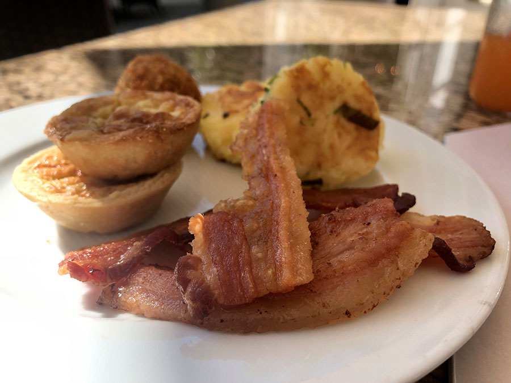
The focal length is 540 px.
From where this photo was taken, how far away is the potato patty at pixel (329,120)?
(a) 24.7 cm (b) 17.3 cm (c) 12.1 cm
a
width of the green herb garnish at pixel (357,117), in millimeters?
6 mm
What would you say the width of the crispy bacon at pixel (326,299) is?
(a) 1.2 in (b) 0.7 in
a
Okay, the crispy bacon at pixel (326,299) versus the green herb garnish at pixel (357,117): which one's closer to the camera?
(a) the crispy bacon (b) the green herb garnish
a
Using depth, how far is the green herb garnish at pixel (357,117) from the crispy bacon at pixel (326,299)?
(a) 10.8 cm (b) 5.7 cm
a
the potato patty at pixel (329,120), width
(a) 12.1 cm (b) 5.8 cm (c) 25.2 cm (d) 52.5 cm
b
